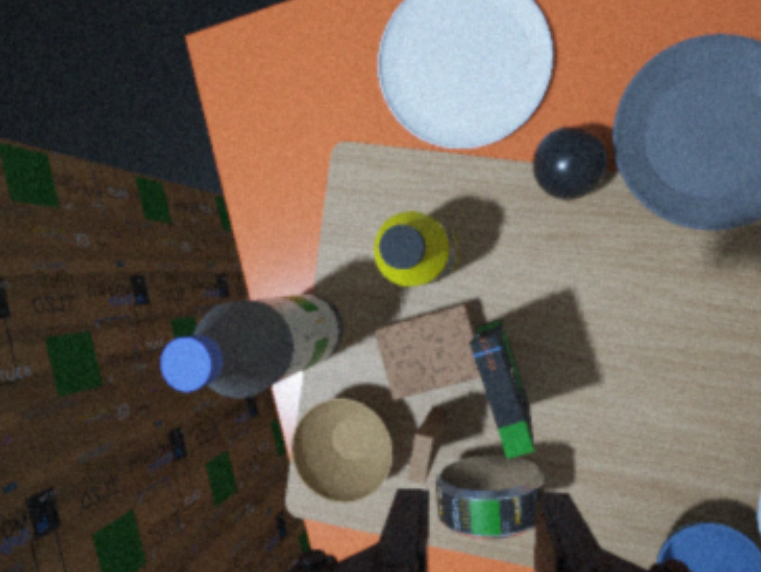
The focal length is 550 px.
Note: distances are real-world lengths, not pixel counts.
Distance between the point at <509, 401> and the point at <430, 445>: 3.1 inches
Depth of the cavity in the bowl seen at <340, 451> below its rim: 1.3 inches
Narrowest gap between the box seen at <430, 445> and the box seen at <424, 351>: 0.7 inches
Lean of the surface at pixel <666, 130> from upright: 90 degrees
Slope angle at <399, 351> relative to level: 0 degrees
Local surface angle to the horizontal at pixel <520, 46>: 1 degree
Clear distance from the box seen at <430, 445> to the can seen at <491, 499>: 0.3 inches
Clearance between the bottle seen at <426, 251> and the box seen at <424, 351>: 0.9 inches
